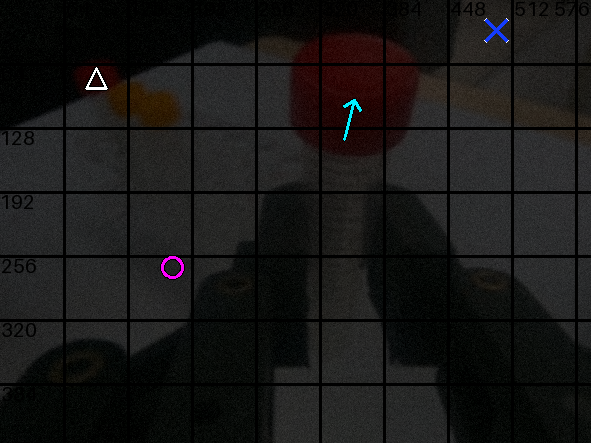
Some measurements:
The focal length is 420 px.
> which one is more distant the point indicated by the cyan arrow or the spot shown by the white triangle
the spot shown by the white triangle
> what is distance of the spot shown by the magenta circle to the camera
29.6 centimetres
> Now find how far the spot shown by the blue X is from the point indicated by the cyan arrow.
295.5 centimetres
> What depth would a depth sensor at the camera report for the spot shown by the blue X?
250.5 centimetres
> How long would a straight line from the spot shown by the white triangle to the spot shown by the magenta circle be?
12.9 centimetres
